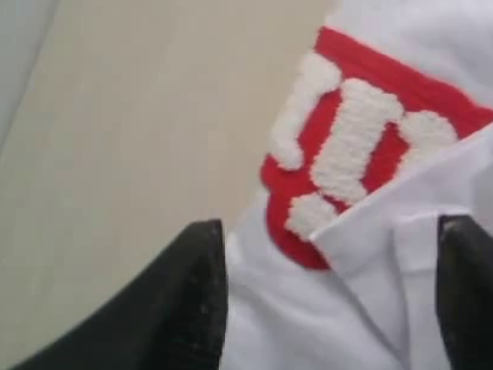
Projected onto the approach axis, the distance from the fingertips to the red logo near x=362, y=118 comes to 10.2 cm.
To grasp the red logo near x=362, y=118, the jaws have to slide right.
